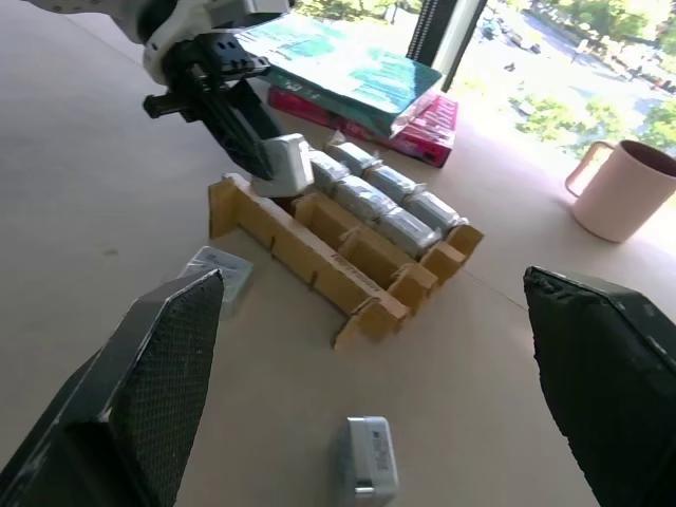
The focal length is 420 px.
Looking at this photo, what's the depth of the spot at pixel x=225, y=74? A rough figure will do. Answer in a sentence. It's roughly 11 inches from the lens.
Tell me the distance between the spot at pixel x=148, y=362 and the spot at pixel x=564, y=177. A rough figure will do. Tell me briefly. Just about 26 inches.
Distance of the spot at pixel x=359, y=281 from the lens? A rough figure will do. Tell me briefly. Maybe 12 inches.
